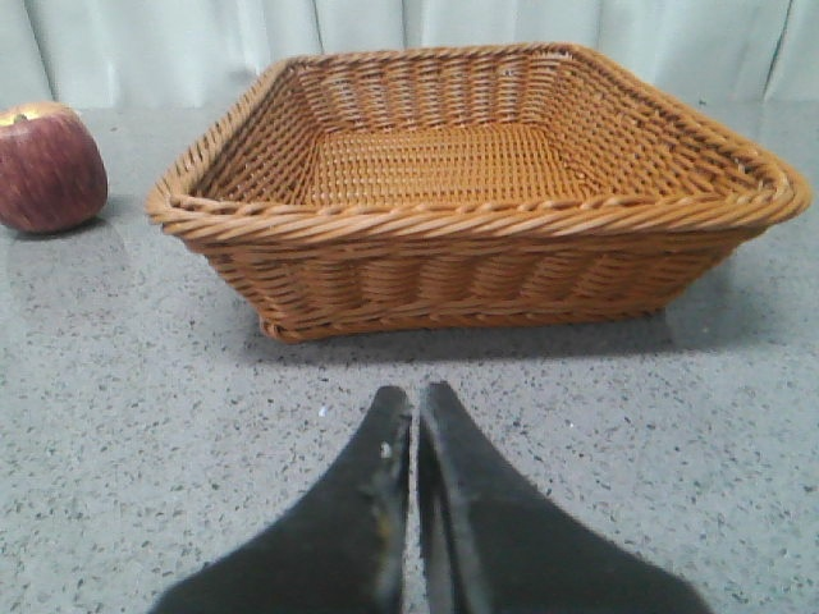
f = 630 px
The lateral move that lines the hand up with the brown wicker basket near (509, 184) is 6.5 cm to the right.
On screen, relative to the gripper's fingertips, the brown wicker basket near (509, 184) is higher.
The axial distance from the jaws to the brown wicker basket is 28.3 cm.
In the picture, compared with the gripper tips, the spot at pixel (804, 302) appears higher.
